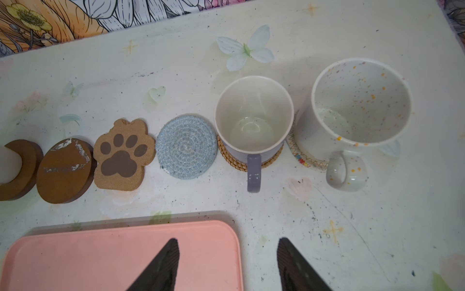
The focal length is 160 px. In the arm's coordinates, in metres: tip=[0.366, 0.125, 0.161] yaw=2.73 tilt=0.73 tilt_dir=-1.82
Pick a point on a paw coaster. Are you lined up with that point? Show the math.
Paw coaster: pixel (125, 148)
Spot straight below the gripper: (244, 217)
Gap right in the picture ≈ -0.206 m
Gap up in the picture ≈ 0.101 m
Picture right, in the arm's axes = (cos(yaw), sin(yaw)) = (cos(2.73), sin(2.73)) = (-0.916, 0.400)
Picture up, in the arm's axes = (-sin(yaw), cos(yaw)) = (-0.400, -0.916)
Move = gap right × picture right + gap up × picture up = -0.206 × (-0.916, 0.400) + 0.101 × (-0.400, -0.916) = (0.148, -0.175) m
Goal = tip + move = (0.366, 0.125) + (0.148, -0.175) = (0.514, -0.050) m
Distance to move = √(0.148² + (-0.175)²) = 0.229 m
Lined up (within 0.02 m)? 0.229 ≥ 0.02, so no
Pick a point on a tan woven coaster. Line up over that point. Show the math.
Tan woven coaster: pixel (236, 166)
Spot straight below the gripper: (244, 217)
Gap right in the picture ≈ -0.011 m
Gap up in the picture ≈ 0.070 m
Picture right, in the arm's axes = (cos(yaw), sin(yaw)) = (cos(2.73), sin(2.73)) = (-0.916, 0.400)
Picture up, in the arm's axes = (-sin(yaw), cos(yaw)) = (-0.400, -0.916)
Move = gap right × picture right + gap up × picture up = -0.011 × (-0.916, 0.400) + 0.070 × (-0.400, -0.916) = (-0.018, -0.069) m
Goal = tip + move = (0.366, 0.125) + (-0.018, -0.069) = (0.348, 0.056) m
Distance to move = √((-0.018)² + (-0.069)²) = 0.071 m
Already lined up (within 0.02 m)? 0.071 ≥ 0.02, so no
